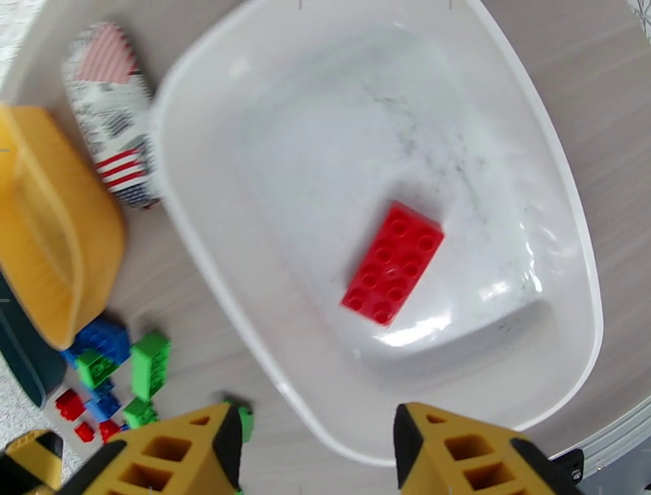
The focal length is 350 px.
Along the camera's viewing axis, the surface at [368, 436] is 0.18 meters out.
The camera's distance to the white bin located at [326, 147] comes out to 0.19 meters.
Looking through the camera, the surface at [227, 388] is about 0.27 meters away.
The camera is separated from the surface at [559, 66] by 0.14 meters.
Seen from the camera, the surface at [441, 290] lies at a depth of 0.19 meters.
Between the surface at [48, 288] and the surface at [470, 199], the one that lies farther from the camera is the surface at [48, 288].
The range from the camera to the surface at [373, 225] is 0.19 meters.
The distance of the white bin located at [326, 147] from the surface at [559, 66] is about 0.15 meters.
